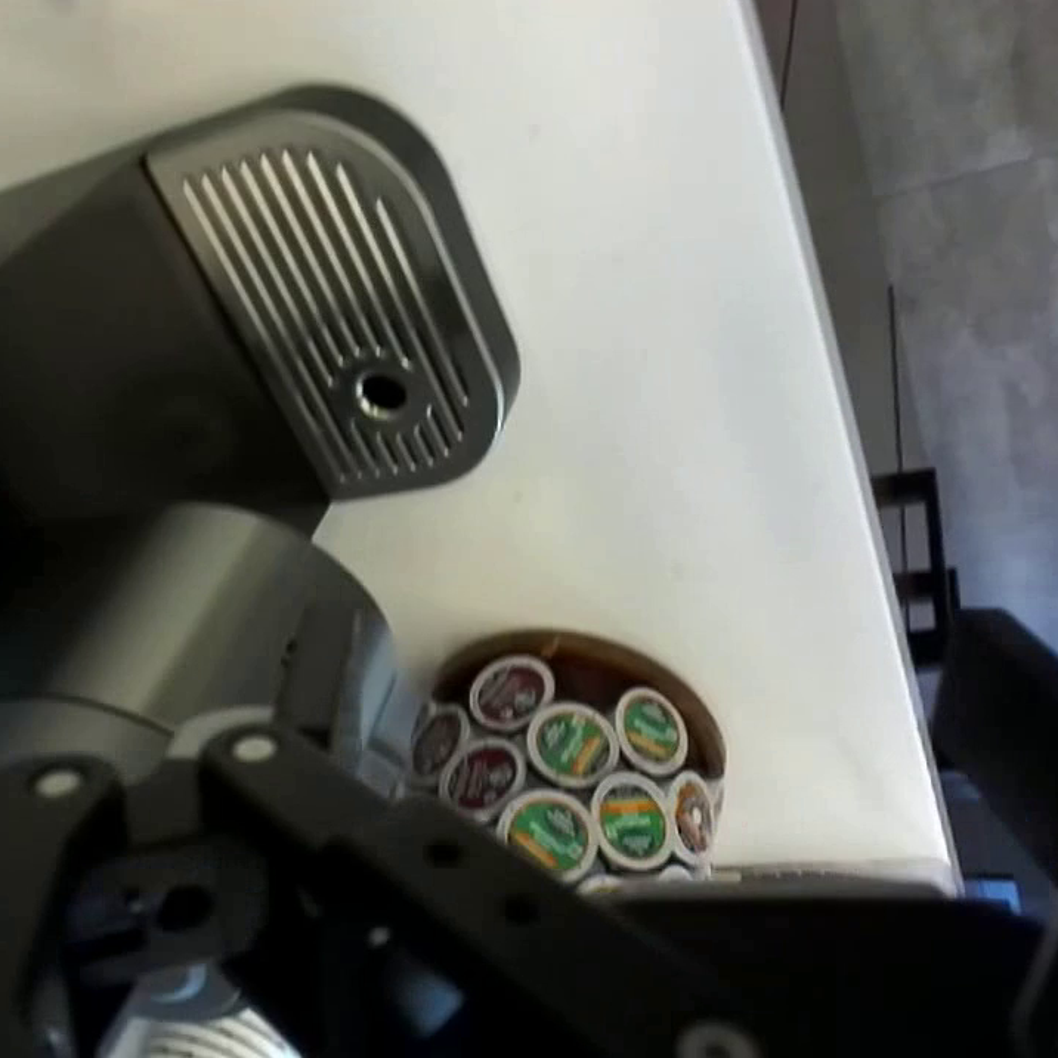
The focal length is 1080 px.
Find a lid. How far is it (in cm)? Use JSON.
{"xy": [569, 735], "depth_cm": 59.8}
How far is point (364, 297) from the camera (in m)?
0.509
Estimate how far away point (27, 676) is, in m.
0.329
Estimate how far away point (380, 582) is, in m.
0.670
